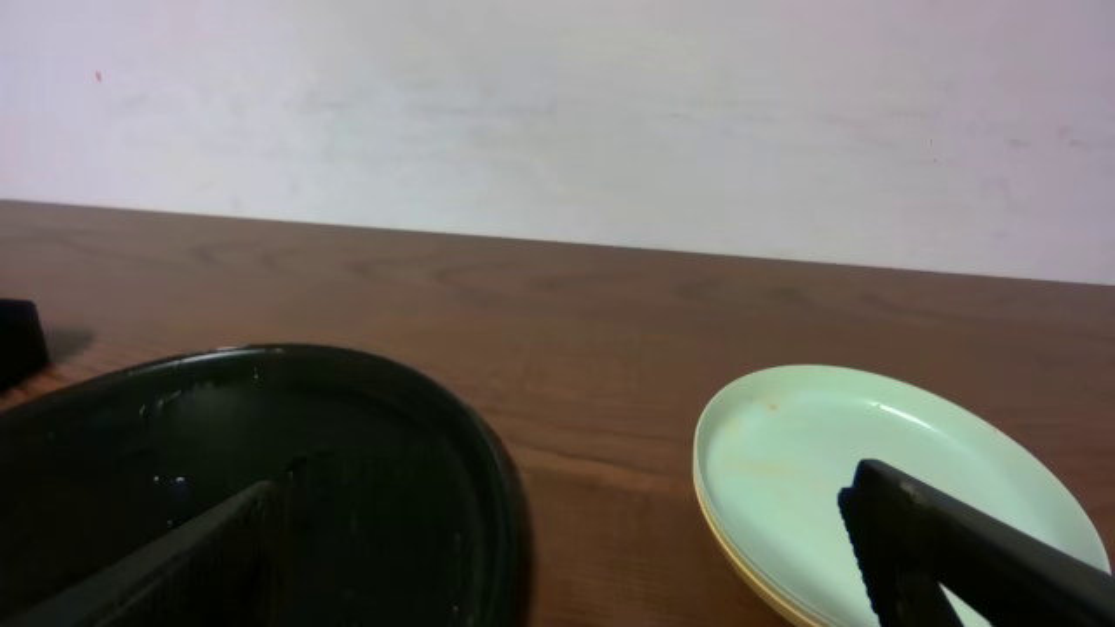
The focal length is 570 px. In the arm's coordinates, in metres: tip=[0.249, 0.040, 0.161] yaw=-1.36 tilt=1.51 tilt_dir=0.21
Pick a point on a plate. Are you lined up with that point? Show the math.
Plate: at (798, 418)
Going straight down, the gripper lands: below the image
Offset right in the image ≈ 0.150 m
Offset up in the image ≈ 0.207 m
Image right, in the arm's axes = (cos(yaw), sin(yaw)) = (cos(-1.36), sin(-1.36)) = (0.209, -0.978)
Image up, in the arm's axes = (-sin(yaw), cos(yaw)) = (0.978, 0.209)
Move = offset right × image right + offset up × image up = 0.150 × (0.209, -0.978) + 0.207 × (0.978, 0.209) = (0.234, -0.103) m
New position = tip + move = (0.249, 0.040) + (0.234, -0.103) = (0.483, -0.063) m
Length of the move = √(0.234² + (-0.103)²) = 0.256 m
Lined up (within 0.02 m)? 0.256 ≥ 0.02, so no
